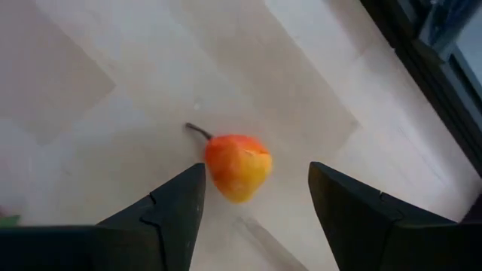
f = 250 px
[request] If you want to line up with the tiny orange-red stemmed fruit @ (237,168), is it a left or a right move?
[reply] Left
